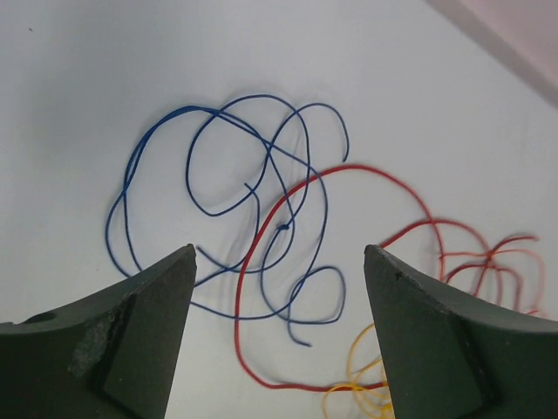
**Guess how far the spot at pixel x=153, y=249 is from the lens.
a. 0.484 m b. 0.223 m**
b

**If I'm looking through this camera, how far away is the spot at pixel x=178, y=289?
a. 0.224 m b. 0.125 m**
b

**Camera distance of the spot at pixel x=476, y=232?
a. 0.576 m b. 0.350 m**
b

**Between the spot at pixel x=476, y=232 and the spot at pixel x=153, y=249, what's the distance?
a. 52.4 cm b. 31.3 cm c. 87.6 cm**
b

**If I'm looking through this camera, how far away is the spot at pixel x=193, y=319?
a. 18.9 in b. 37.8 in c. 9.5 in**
c

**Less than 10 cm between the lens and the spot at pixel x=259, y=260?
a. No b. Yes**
a

